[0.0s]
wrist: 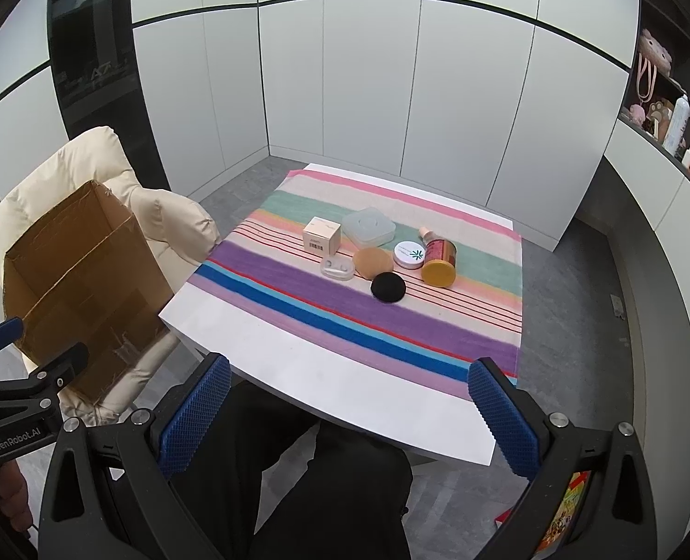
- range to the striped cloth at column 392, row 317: 42.0 cm
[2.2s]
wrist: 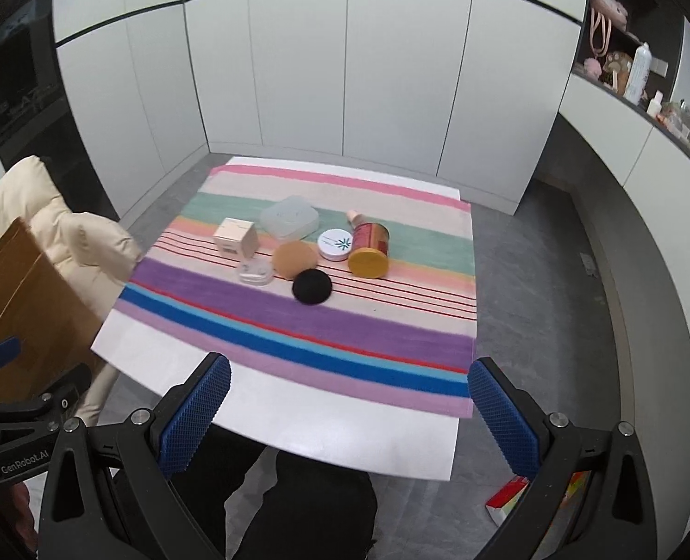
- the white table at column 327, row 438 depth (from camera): 28.3 cm
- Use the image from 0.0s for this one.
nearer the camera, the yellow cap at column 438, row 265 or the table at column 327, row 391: the table
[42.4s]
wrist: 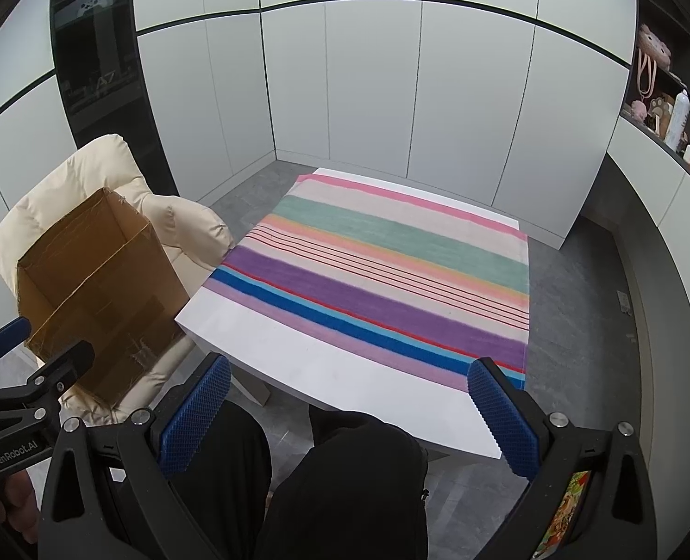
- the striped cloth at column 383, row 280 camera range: 48.1 cm
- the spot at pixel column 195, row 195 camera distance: 131.5 cm
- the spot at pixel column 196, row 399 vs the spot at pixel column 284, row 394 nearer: the spot at pixel column 196, row 399
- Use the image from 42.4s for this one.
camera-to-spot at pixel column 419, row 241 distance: 54.4 cm
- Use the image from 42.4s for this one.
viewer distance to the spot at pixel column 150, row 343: 40.0 cm
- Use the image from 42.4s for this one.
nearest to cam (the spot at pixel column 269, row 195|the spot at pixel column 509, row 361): the spot at pixel column 509, row 361
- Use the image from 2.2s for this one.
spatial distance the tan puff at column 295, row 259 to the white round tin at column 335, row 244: 6.4 cm
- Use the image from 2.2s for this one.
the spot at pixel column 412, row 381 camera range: 32.3 cm
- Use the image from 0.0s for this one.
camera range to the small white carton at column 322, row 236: 45.7 cm
